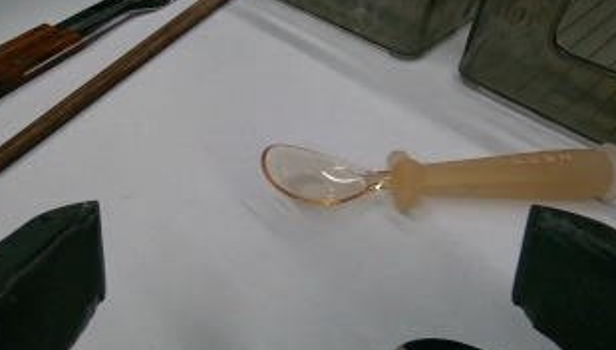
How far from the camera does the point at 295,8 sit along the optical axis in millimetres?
270

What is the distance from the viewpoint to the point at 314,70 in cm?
22.7

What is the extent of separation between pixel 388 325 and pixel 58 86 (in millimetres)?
205

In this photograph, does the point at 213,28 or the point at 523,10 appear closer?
the point at 523,10

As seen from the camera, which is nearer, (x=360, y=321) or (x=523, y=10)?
(x=360, y=321)

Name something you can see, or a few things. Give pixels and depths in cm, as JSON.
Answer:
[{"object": "amber spoon", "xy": [440, 177], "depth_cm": 16.7}]

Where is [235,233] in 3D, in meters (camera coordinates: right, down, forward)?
(-0.027, 0.022, 0.160)

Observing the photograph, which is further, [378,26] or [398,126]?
[378,26]

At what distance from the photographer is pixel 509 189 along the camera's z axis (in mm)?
166

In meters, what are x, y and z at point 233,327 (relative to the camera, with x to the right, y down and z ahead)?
(-0.024, 0.049, 0.136)

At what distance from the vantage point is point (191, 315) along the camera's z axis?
0.453 feet

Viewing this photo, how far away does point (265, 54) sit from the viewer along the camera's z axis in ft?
0.779

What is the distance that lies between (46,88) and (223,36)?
0.336 feet

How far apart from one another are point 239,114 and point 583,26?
191 mm

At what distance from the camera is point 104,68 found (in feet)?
0.747

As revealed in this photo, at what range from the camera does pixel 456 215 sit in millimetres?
165

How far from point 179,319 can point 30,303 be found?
8.5cm

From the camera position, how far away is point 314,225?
6.37 inches
